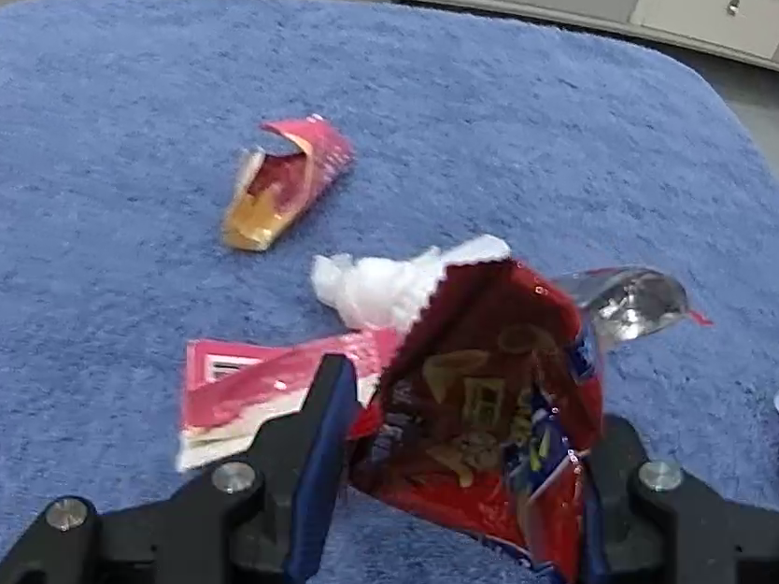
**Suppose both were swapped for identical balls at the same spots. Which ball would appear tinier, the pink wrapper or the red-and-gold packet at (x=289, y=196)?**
The red-and-gold packet.

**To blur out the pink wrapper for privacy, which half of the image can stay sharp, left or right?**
Right.

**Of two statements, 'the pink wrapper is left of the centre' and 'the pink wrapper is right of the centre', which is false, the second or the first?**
The second.

